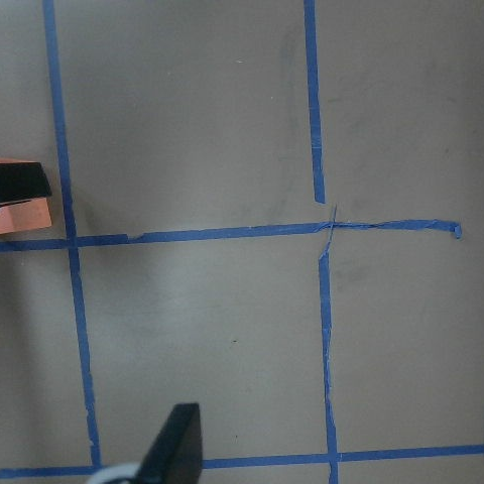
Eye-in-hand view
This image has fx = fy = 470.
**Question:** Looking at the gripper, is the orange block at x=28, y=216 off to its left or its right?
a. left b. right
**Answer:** a

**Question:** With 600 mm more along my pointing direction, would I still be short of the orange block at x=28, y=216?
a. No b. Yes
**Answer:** a

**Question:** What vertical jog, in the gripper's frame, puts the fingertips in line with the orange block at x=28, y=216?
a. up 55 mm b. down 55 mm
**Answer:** a

